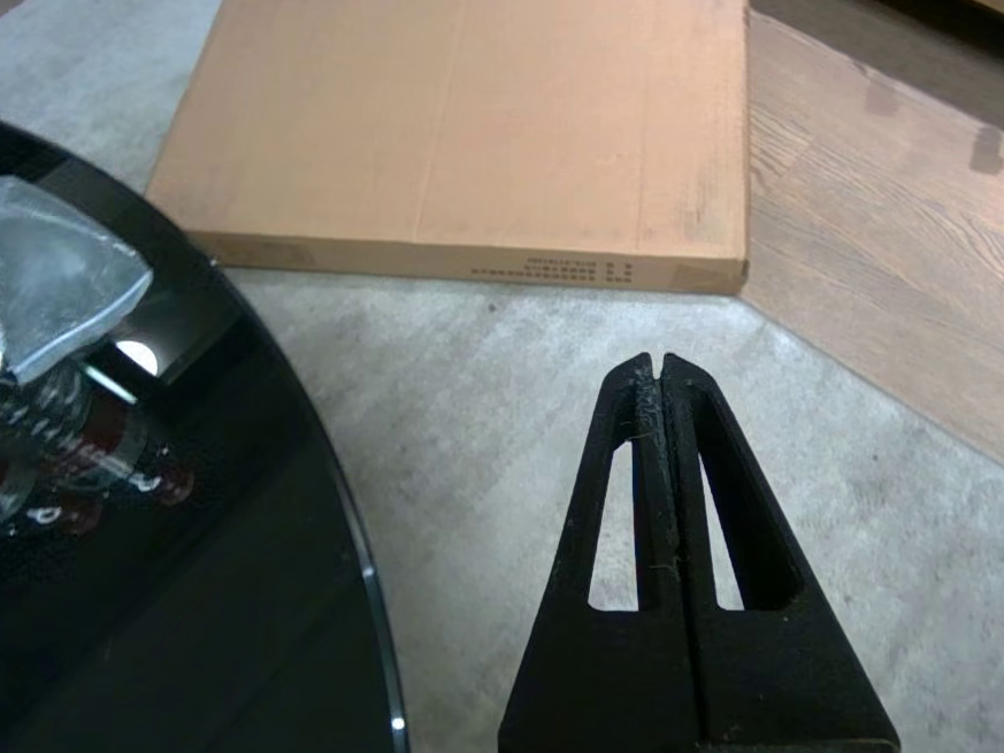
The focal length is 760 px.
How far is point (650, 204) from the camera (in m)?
0.86
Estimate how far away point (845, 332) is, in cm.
87.3
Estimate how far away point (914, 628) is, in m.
0.73
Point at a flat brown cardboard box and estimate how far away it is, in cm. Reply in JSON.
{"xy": [466, 121], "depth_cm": 91.0}
